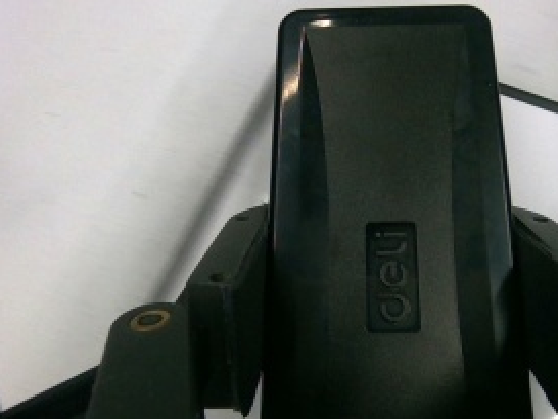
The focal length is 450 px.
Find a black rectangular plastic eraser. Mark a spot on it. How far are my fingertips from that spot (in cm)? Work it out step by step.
Where the fingertips would meet: at (385, 240), depth ~ 11.4 cm
Black rectangular plastic eraser: at (397, 370), depth ~ 7.5 cm
Ahead = object depth - fingertip depth = 7.5 - 11.4 = -3.9 cm
Right of the fingertips ~ -0.1 cm
Down from the fingertips ~ 2.0 cm
Total distance = sqrt(ahead**2 + right**2 + down**2) = sqrt((-3.9)**2 + (-0.1)**2 + 2.0**2) = 4.4 cm
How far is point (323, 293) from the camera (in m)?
0.079
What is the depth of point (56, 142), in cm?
14.8
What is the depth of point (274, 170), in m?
0.086
